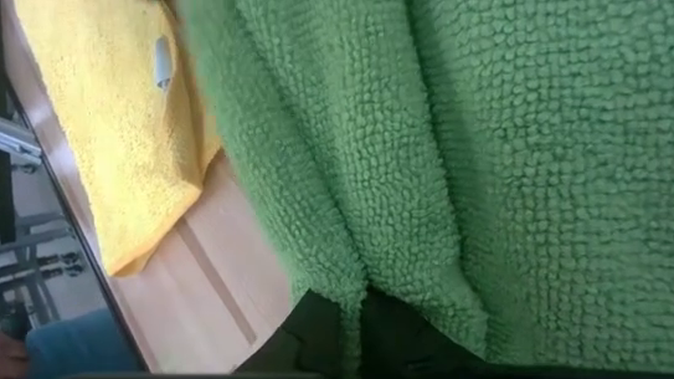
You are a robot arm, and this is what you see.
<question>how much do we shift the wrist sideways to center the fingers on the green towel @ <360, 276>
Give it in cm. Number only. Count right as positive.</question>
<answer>0.6</answer>
